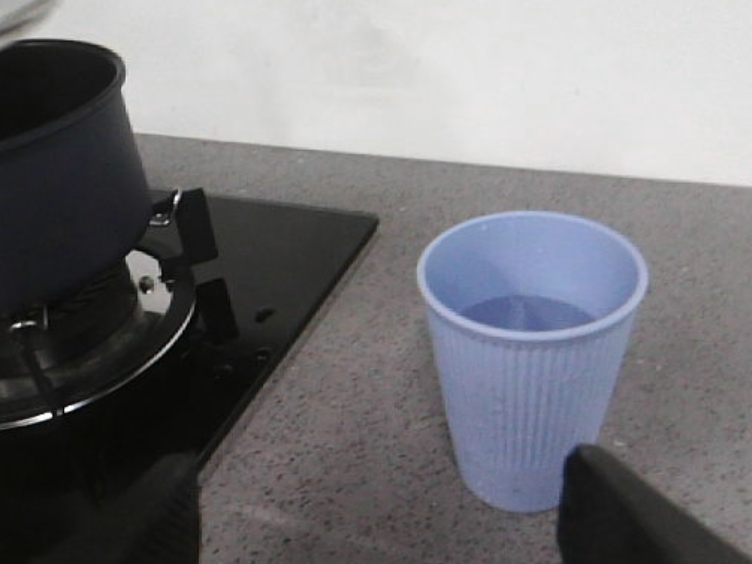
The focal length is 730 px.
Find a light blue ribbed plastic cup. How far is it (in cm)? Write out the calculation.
Pixel: (555, 282)
Edge pixels: (464, 480), (553, 213)
Span in pixels = √((553 - 464)² + (480 - 213)²) = 281 px
Physical span ≈ 11.9 cm
Depth = focal length × physical span / span in pixels = 730 × 11.9 / 281 = 30.9 cm
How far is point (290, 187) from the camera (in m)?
0.570
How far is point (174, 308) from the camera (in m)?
0.431
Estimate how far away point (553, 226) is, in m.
0.299
